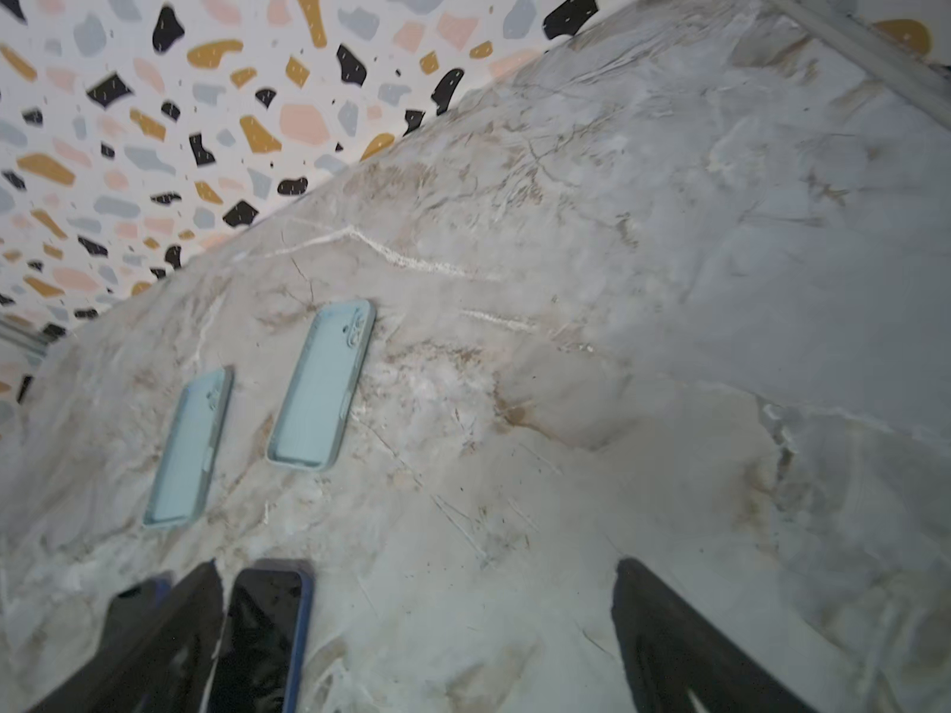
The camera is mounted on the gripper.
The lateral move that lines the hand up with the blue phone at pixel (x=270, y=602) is 10.5 cm to the left.
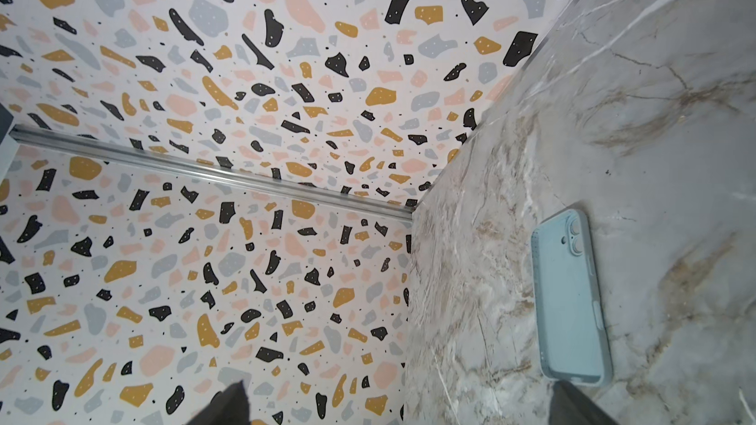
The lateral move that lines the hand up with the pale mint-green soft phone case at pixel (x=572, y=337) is 15.9 cm to the right.
